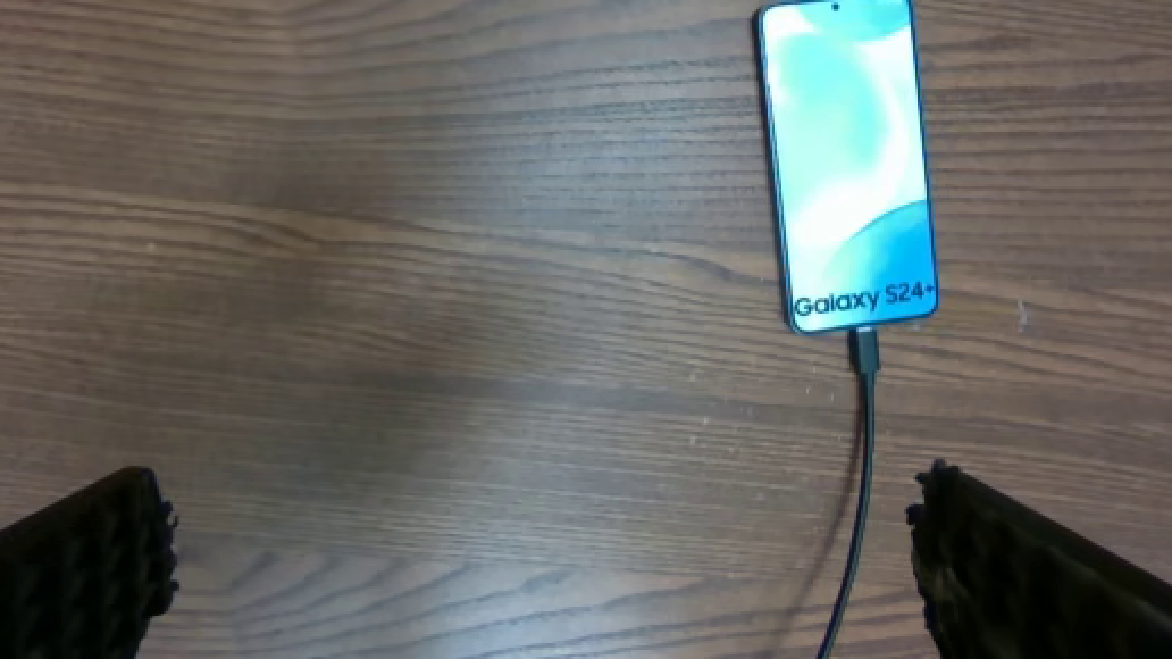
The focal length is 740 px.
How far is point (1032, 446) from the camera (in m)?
0.374
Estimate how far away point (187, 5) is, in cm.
33.0
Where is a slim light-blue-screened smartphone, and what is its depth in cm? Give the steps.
Pixel: (836, 42)
Edge pixels: (776, 169), (925, 154)
Span in pixels = √((925 - 776)² + (169 - 154)²) = 150 px
Physical span ≈ 7.3 cm
Distance from the camera = focal length · physical span / span in pixels = 740 · 7.3 / 150 = 36.0 cm
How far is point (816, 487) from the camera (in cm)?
36.7
